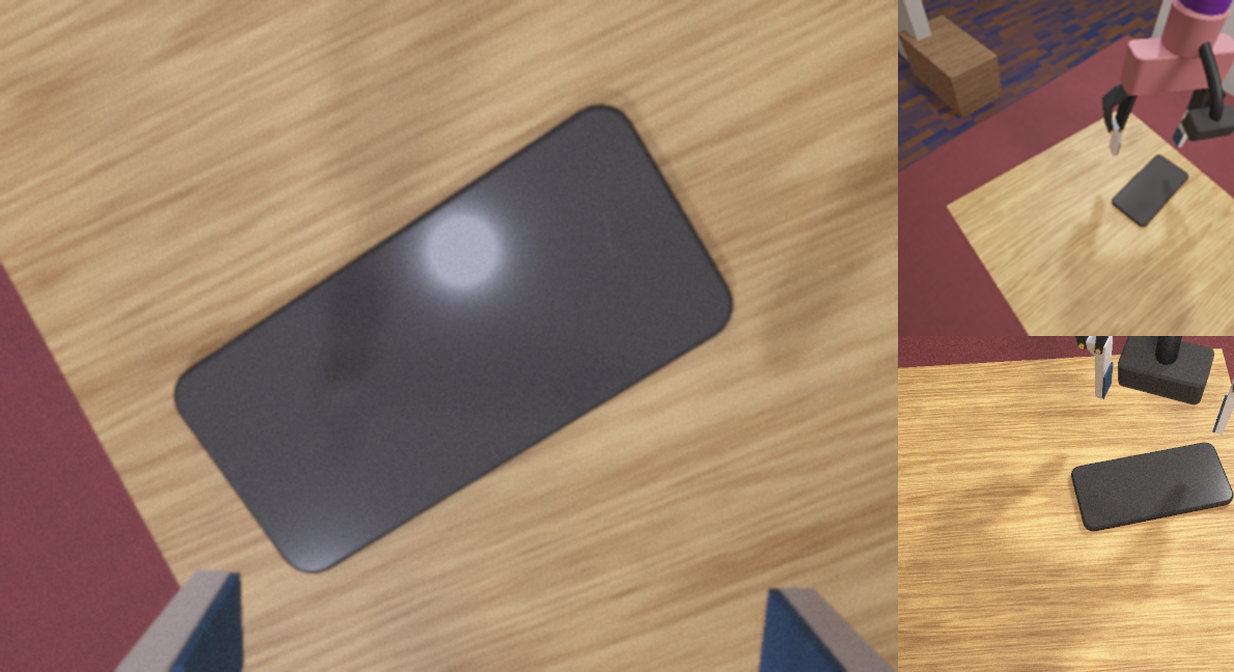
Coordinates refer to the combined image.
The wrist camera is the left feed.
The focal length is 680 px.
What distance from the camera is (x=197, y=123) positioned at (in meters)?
0.185

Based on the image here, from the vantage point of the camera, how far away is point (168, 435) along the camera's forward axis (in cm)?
20.0

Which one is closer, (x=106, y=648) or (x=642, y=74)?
(x=642, y=74)

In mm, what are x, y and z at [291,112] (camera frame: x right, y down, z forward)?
(-43, -61, 184)

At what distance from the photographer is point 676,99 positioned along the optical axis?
181 millimetres

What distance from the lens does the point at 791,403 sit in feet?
0.635

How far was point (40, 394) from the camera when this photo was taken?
0.199m

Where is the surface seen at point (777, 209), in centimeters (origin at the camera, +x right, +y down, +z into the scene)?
(9.0, -3.5, 18.5)

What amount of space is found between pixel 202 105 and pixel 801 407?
18.8 centimetres

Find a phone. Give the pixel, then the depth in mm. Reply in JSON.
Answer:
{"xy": [458, 342], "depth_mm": 185}

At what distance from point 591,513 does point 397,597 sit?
0.064m

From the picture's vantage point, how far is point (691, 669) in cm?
20.7

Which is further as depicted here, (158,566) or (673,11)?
(158,566)

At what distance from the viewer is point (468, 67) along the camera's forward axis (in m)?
0.181

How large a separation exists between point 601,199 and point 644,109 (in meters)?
0.028

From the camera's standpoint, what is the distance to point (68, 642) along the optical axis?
211 mm

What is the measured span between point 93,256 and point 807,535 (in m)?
0.221
